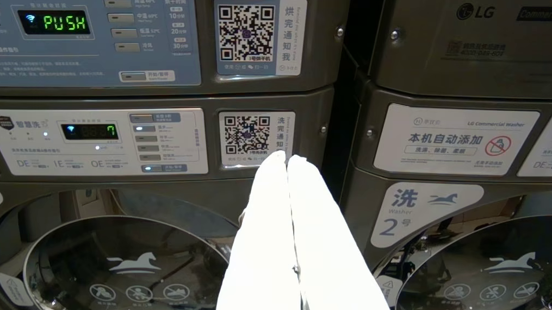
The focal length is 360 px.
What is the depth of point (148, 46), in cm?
39.8
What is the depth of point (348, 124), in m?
0.544
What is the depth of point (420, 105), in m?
0.458
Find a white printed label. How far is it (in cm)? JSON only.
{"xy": [438, 140], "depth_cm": 49.0}
